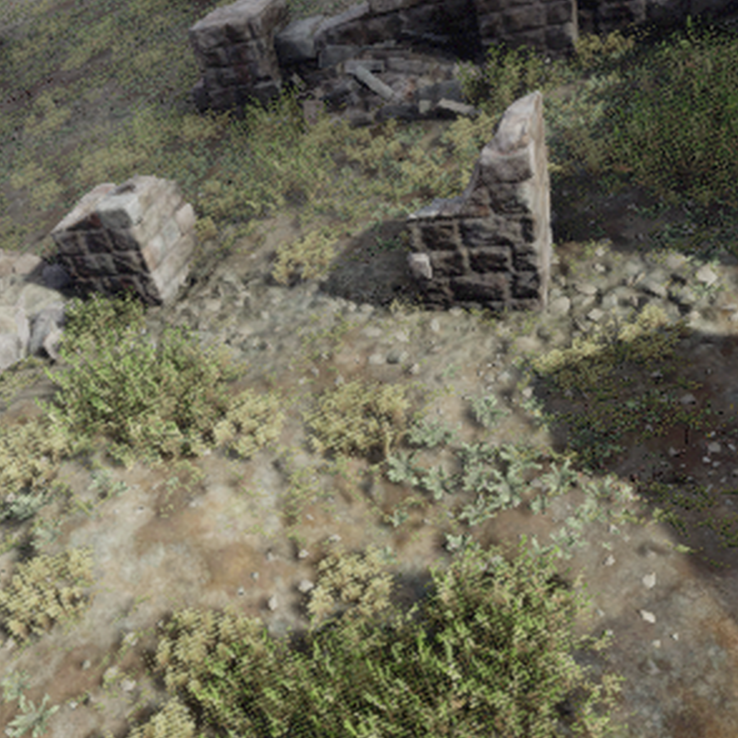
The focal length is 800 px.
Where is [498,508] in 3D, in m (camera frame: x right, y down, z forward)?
(1.09, 1.25, 7.38)

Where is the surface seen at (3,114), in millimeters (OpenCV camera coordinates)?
(-8266, -5721, 17112)

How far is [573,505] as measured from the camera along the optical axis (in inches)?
282

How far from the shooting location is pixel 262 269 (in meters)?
10.3

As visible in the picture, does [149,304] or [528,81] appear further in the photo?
[528,81]

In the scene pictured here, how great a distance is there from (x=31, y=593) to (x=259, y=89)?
31.2 feet

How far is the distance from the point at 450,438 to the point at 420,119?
238 inches

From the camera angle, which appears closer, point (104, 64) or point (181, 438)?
point (181, 438)

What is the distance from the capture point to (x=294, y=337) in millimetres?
9210

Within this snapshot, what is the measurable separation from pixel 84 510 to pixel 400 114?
7.65 metres

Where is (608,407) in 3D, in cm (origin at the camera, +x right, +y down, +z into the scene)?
(215, 37, 783)

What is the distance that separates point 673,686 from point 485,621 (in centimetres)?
131

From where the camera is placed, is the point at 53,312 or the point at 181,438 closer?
the point at 181,438

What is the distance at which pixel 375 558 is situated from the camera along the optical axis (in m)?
7.07

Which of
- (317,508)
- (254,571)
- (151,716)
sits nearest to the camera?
(151,716)

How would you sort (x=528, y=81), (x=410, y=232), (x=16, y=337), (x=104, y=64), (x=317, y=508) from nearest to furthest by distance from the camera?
(x=317, y=508)
(x=410, y=232)
(x=16, y=337)
(x=528, y=81)
(x=104, y=64)

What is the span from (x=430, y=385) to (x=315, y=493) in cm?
176

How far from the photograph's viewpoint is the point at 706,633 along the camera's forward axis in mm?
6195

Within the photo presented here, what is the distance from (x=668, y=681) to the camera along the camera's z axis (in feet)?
19.6

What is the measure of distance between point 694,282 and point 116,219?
6400 millimetres

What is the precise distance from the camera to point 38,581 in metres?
6.84

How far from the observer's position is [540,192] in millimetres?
8626

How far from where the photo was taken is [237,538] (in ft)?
23.5
